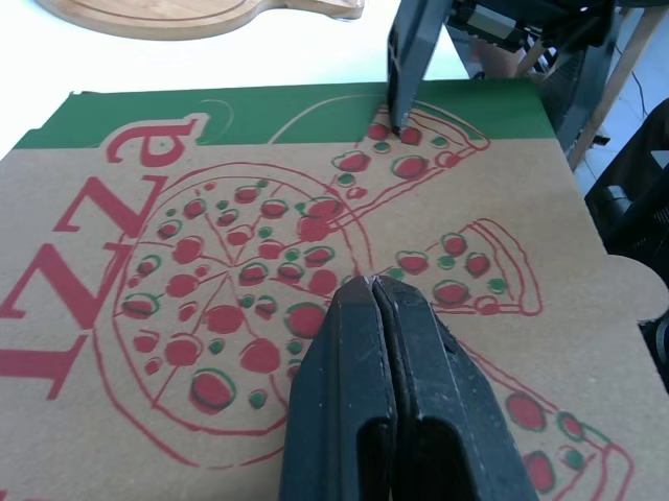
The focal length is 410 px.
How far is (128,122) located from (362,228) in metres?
0.114

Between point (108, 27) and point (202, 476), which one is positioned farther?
point (108, 27)

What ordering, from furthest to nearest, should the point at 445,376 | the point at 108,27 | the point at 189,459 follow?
the point at 108,27
the point at 189,459
the point at 445,376

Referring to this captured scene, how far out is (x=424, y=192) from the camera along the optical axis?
0.424 ft

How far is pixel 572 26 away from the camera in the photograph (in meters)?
0.156

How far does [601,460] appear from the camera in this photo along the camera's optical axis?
0.077 metres

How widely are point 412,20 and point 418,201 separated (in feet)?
0.226

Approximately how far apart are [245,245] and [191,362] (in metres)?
0.038

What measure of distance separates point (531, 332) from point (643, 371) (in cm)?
2.2

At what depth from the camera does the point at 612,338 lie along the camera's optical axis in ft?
0.302

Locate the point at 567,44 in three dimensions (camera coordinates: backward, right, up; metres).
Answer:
(-0.156, 0.088, 0.079)

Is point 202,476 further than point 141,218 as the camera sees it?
No

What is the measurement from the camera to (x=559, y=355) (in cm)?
9.1

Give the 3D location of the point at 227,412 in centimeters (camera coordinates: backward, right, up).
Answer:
(-9.0, -2.4, -3.5)

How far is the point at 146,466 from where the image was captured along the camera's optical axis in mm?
83

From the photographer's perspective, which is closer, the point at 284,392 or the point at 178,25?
the point at 284,392

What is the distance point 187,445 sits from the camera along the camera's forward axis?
86mm

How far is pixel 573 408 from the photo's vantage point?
84 millimetres

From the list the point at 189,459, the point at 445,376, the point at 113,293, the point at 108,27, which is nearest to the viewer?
the point at 445,376

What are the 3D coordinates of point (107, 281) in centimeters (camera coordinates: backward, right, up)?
(-11.8, -6.5, -0.9)

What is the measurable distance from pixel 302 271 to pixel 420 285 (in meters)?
0.032

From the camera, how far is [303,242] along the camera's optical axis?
12.1 cm

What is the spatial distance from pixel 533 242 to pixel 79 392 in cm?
12.0
